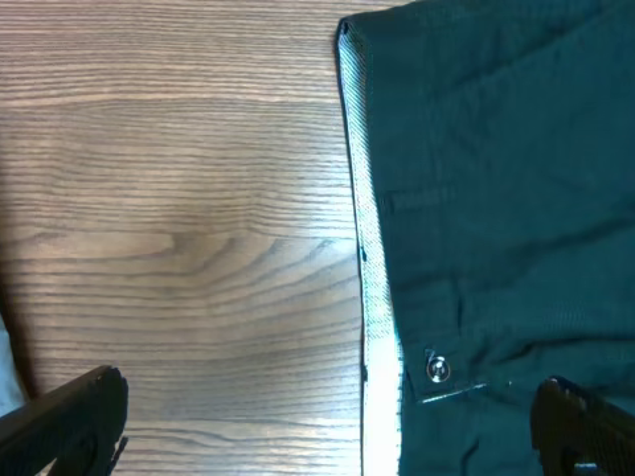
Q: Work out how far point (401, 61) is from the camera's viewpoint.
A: Approximately 0.285 meters.
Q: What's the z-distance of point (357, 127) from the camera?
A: Approximately 0.285 meters.
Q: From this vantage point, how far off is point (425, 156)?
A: Approximately 0.286 meters.
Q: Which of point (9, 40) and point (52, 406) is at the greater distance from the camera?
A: Point (9, 40).
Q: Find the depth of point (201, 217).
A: Approximately 0.284 meters.
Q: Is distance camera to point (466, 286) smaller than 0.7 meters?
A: Yes.
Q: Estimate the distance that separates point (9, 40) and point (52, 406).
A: Approximately 0.300 meters.
